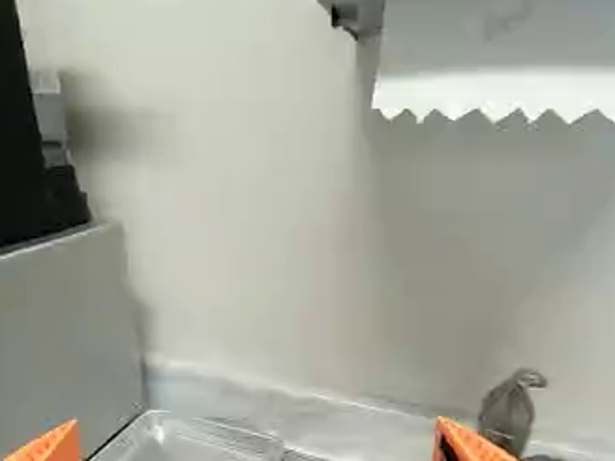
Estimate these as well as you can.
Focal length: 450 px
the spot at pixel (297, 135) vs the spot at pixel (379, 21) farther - The spot at pixel (297, 135).
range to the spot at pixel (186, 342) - 670 mm.
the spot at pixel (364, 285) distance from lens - 577 mm.
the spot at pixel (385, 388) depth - 594 mm.
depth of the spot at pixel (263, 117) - 571 mm.
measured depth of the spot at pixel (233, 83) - 572 mm.
